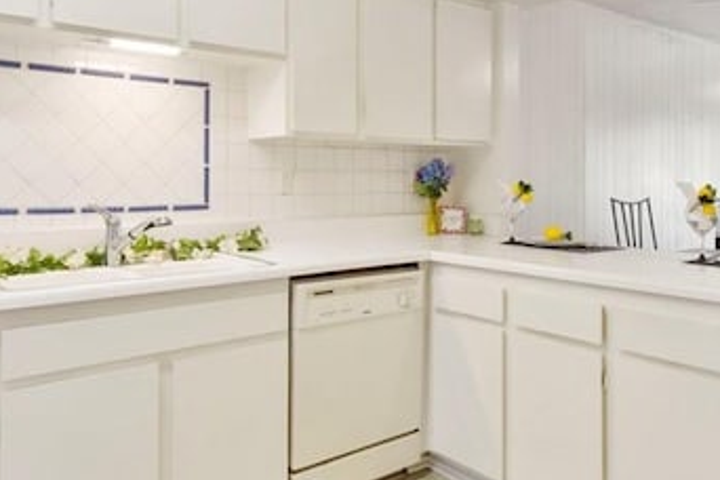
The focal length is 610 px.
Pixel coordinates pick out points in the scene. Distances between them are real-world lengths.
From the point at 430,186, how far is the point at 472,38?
0.77 m

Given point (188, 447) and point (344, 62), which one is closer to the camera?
point (188, 447)

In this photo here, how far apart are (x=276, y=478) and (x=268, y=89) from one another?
1.45 m

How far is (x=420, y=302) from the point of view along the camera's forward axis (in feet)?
8.15

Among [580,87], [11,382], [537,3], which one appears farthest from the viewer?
[580,87]

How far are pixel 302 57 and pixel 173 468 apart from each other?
4.96ft

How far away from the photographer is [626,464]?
1.92 metres

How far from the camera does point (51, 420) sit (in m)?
1.68

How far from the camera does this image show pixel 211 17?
2.12m

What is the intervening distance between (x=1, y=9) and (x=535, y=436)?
217cm

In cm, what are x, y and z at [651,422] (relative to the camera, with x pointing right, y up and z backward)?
(85, -52, -184)

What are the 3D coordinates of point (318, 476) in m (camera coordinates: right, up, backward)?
(-0.14, -0.81, -2.25)

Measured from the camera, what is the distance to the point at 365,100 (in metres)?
2.60

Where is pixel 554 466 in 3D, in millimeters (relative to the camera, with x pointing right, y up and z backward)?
(647, -736, -2117)

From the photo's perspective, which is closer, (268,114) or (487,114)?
(268,114)

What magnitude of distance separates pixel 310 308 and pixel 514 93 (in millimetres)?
1628

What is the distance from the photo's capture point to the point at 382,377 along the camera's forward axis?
240 centimetres

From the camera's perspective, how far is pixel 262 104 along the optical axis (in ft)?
8.22

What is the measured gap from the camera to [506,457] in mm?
2280

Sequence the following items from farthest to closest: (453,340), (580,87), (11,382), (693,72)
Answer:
(693,72) > (580,87) > (453,340) > (11,382)

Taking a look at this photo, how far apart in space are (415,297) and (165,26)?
1372 mm

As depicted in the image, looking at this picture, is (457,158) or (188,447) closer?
(188,447)

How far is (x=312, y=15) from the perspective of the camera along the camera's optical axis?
239 centimetres
